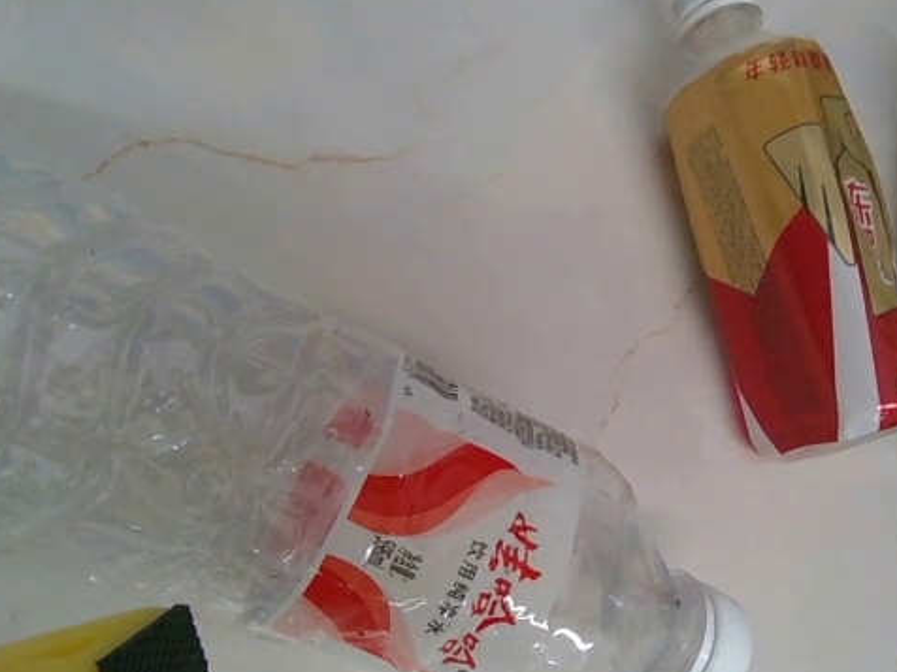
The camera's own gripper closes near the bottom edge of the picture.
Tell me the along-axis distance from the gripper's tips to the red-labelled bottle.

4.1cm

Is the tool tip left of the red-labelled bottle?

no

